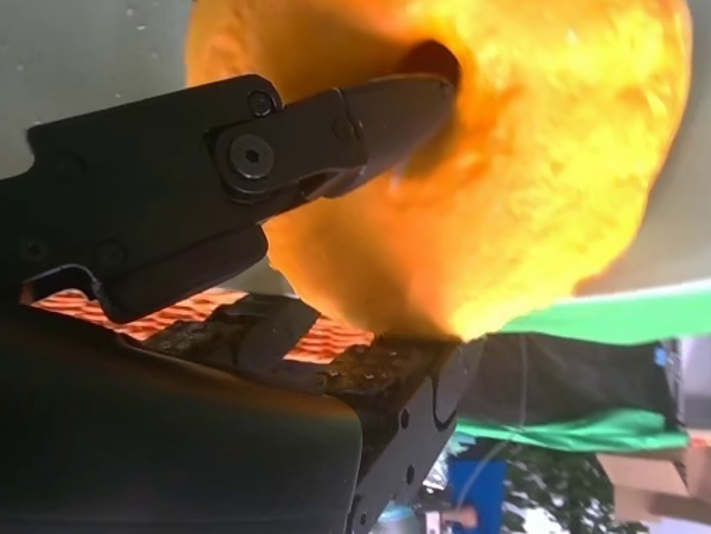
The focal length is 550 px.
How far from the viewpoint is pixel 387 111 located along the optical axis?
0.317ft

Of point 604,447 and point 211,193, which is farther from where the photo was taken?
point 604,447

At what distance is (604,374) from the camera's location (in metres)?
1.071

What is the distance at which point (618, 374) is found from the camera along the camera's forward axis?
1078mm

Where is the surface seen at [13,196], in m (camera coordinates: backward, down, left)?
(-0.065, -0.008, 0.040)

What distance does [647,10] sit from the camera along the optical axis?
105 millimetres

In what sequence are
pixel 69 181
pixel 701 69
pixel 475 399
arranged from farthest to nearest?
pixel 475 399 > pixel 701 69 > pixel 69 181

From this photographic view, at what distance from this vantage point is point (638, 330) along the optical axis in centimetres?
56.1

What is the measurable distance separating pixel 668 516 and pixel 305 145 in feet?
9.111

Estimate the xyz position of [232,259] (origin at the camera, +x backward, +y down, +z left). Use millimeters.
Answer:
(-83, -1, 18)

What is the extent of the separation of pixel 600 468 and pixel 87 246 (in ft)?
16.930

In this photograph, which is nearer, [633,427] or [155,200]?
[155,200]

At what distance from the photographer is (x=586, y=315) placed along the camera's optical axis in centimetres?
51.5

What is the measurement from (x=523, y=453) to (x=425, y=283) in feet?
16.827

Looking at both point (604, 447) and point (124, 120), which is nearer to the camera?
point (124, 120)

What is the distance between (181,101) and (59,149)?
1.8 centimetres

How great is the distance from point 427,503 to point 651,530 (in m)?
2.092

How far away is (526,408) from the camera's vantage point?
1.017 metres

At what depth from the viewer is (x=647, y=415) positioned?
1.077 meters

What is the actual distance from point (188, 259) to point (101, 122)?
21 millimetres

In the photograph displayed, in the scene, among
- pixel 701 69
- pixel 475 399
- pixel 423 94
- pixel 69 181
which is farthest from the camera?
pixel 475 399

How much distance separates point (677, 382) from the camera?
113.0 centimetres

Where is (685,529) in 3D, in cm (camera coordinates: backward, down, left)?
(-245.3, 121.3, -152.3)
